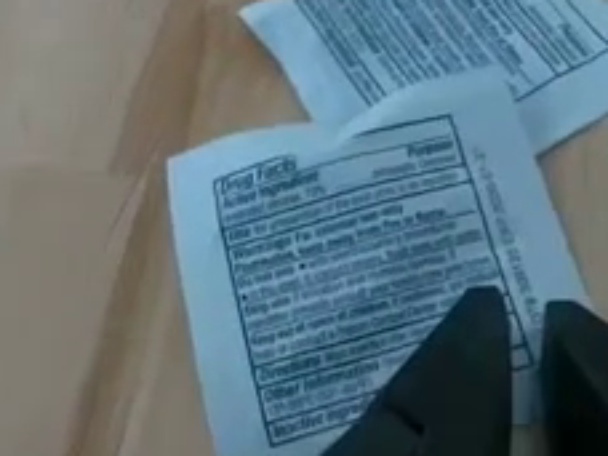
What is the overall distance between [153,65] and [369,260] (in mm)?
51

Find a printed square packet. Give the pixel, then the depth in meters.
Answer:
(353, 292), 0.118 meters

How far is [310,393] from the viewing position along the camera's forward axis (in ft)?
0.374

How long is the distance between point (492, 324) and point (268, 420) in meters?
0.034

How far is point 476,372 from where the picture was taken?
0.083 meters

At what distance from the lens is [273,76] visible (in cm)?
13.8

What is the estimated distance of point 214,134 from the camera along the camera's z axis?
0.135m

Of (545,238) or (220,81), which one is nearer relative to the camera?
(545,238)

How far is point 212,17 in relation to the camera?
145mm

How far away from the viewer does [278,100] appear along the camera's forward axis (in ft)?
0.445

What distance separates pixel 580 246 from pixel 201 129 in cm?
6.0

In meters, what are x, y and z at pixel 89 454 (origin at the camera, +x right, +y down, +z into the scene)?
(-0.027, 0.029, 0.119)

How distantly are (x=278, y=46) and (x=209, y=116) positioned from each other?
1.6cm

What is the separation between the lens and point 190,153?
0.134m

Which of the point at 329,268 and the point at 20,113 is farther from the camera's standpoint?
the point at 20,113

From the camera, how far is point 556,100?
0.124m

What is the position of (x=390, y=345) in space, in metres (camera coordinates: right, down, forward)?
(0.012, 0.015, 0.114)
